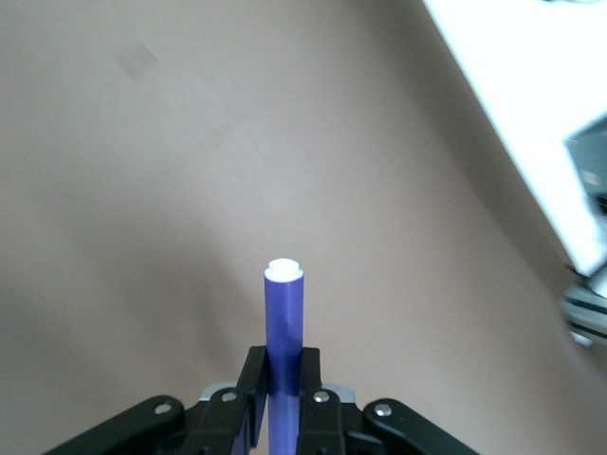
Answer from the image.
### does the purple pen sit closer to the lens than pixel (31, 86) does
Reply YES or NO.
YES

### Is pixel (220, 366) out past 20 inches from the camera? Reply YES or NO.
NO

### Let me know whether pixel (78, 117) is farther from the camera than 20 inches. Reply YES or NO.
NO

